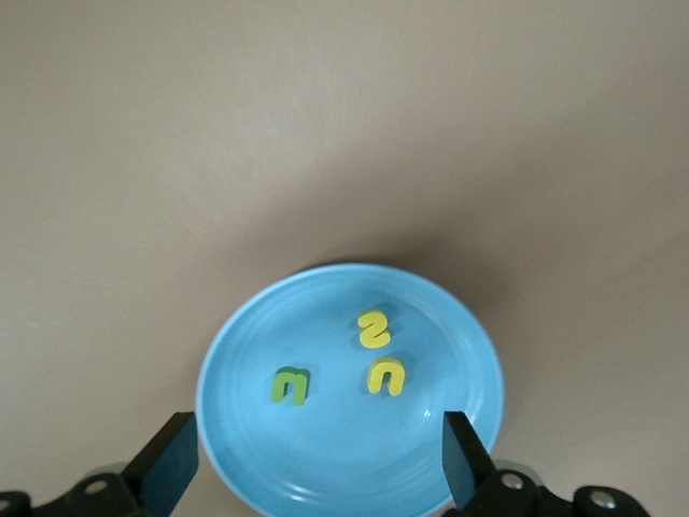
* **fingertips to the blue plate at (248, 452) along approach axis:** 12 cm.
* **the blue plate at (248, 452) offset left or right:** 6 cm left.
